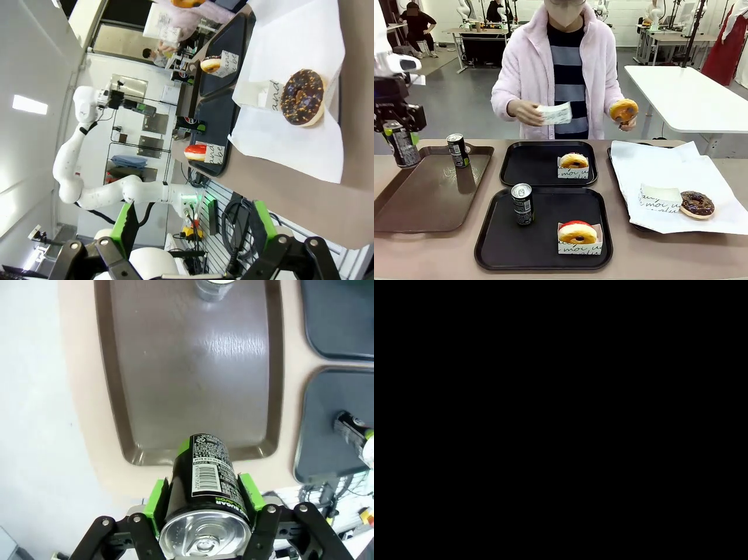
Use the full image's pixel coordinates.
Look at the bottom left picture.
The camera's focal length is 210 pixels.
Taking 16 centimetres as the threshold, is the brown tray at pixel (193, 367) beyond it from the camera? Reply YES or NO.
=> YES
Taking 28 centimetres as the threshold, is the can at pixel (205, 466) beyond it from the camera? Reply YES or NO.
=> NO
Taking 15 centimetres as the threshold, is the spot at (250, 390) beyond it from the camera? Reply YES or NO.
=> YES
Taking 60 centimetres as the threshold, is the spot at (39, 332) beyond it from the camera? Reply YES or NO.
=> NO
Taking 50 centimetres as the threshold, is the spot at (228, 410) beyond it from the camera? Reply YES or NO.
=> NO
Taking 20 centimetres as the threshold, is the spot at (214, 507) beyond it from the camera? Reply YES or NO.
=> NO
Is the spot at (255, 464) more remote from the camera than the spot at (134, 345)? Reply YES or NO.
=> YES
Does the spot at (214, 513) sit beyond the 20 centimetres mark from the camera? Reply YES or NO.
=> NO
